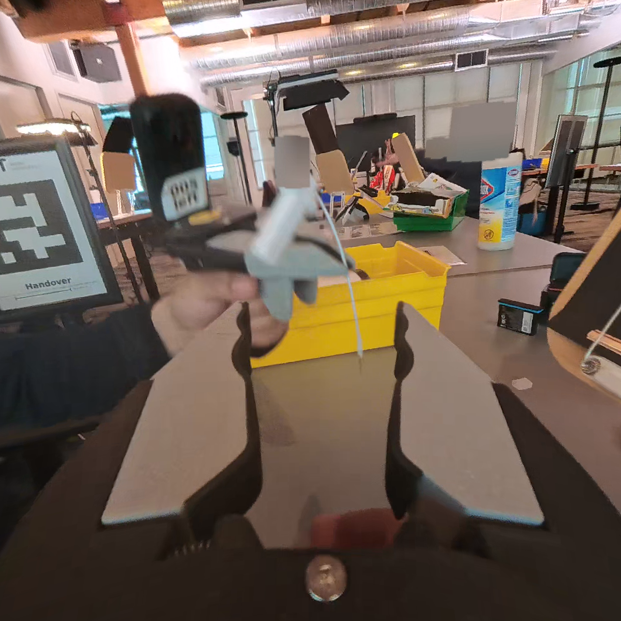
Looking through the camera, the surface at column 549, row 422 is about 30.3 cm away.
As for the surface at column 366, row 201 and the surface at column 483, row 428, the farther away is the surface at column 366, row 201.
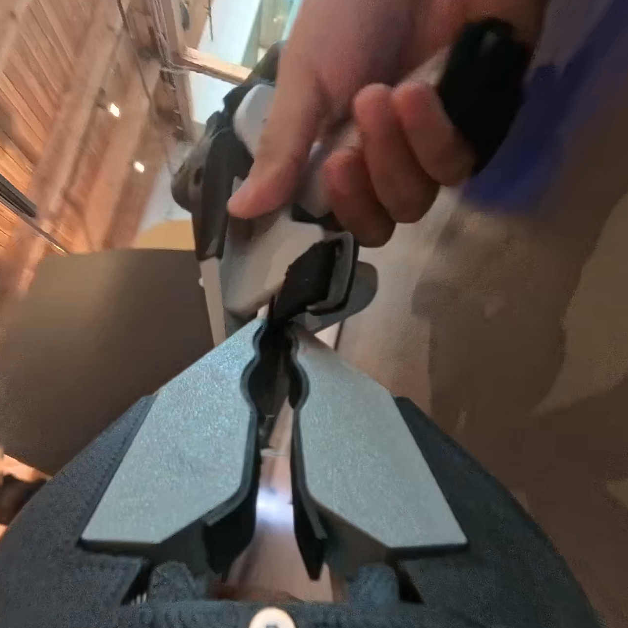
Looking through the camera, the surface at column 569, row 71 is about 18.1 cm away.
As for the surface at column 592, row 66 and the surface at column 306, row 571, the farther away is the surface at column 306, row 571.
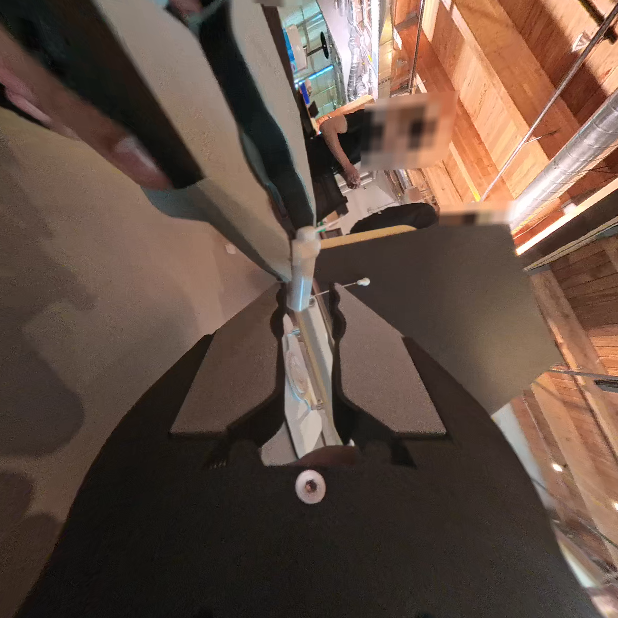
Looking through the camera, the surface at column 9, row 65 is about 6.8 cm away.
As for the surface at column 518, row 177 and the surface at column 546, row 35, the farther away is the surface at column 518, row 177.
